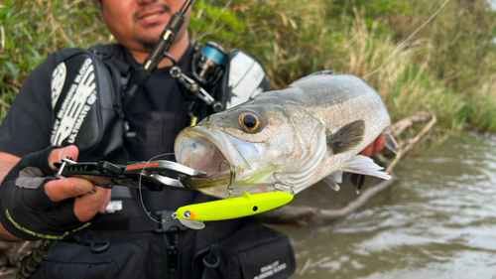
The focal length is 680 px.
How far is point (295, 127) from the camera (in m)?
0.72
